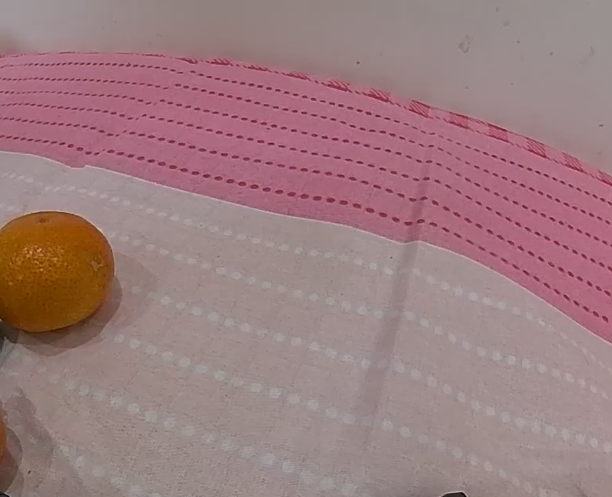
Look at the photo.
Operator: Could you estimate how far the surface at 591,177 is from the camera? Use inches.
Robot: 10.6 in.
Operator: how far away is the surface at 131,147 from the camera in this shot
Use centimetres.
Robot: 21.8 cm.
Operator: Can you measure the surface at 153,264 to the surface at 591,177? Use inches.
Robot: 10.5 in.
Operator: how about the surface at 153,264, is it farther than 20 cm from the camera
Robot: No.
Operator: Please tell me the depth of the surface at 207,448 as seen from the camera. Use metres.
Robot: 0.113 m.
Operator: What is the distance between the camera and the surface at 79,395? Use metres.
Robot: 0.118 m.
